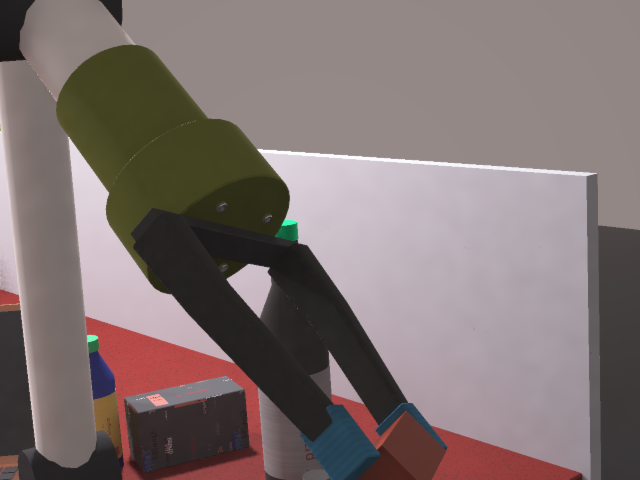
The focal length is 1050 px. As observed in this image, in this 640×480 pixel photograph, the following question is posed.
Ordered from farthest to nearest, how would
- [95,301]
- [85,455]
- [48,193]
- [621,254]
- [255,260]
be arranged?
[621,254] > [95,301] > [85,455] > [48,193] > [255,260]

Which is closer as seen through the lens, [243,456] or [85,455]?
[85,455]

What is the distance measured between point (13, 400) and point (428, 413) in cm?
50.3

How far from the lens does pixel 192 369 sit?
157.9cm

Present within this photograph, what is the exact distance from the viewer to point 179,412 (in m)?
1.23

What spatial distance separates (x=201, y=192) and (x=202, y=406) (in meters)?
0.85

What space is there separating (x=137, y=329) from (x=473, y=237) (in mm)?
784

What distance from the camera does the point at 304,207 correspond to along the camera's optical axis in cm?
140.6

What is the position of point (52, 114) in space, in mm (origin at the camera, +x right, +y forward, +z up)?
(-186, 733, 87)

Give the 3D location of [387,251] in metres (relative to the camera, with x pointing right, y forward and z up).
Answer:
(0.084, 1.304, -0.014)

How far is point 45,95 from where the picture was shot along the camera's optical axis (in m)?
0.73

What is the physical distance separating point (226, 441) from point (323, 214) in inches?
12.68

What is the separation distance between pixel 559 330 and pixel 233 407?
0.40m

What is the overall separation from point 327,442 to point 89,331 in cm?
150.7

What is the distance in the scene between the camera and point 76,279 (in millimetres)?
772

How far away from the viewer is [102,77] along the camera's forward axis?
458mm

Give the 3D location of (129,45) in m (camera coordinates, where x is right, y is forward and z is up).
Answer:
(-0.085, 0.472, 0.087)

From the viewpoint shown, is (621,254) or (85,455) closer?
(85,455)

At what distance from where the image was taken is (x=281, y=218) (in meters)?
0.47

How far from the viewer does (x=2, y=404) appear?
1258mm

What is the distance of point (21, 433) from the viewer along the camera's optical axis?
49.17 inches

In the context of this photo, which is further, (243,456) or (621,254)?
(621,254)

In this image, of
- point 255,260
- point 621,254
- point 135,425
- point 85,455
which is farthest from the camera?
point 621,254
